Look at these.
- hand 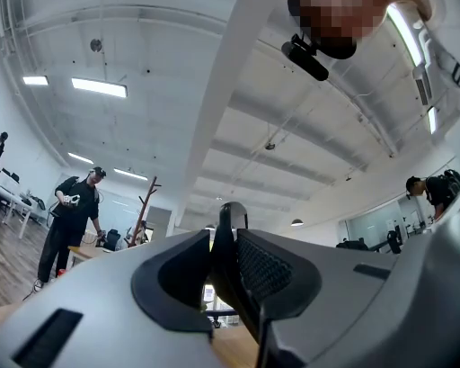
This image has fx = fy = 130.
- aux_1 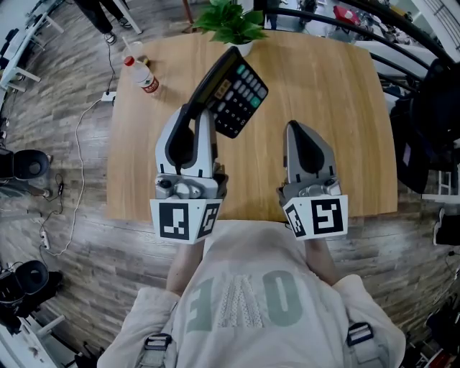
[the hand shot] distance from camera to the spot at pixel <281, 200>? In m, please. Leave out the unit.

6.50

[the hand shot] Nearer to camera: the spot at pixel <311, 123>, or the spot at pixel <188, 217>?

spot at pixel <311, 123>

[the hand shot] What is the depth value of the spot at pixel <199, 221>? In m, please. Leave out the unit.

7.29

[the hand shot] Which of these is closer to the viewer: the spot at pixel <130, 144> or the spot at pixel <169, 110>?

spot at pixel <169, 110>

